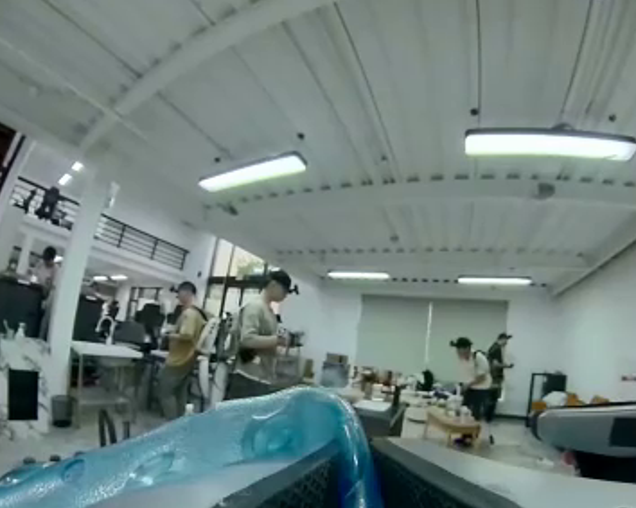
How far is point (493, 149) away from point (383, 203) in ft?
4.422

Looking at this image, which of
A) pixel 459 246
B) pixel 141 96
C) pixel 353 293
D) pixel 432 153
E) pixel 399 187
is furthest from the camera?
pixel 353 293

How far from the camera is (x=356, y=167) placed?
8.978 feet

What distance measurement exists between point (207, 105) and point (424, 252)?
12.260 feet

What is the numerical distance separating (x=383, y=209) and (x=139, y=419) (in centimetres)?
395.4

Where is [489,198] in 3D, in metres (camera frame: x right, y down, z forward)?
(1.605, -0.588, 2.324)

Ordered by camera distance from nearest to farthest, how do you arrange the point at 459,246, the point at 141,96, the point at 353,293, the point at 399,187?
the point at 141,96
the point at 399,187
the point at 459,246
the point at 353,293

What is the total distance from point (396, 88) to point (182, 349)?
3.003m

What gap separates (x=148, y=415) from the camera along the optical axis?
2.734 metres

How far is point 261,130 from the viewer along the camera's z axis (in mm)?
2425

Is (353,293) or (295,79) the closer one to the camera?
(295,79)

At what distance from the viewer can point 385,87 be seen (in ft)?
5.936

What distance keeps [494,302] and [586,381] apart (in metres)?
2.133

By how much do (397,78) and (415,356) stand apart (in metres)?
4.531

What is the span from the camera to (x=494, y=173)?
230.7 cm

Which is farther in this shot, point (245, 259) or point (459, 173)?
point (245, 259)

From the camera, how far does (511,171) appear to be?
2.219 meters

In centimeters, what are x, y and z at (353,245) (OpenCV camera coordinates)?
(59.5, -16.2, 466.5)

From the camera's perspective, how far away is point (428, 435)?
325.3cm

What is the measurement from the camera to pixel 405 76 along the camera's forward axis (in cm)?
168.8

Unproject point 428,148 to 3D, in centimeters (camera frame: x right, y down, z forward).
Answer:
(93.9, -96.0, 226.0)

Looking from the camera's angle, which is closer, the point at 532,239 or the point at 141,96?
the point at 141,96

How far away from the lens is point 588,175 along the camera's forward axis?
6.068ft
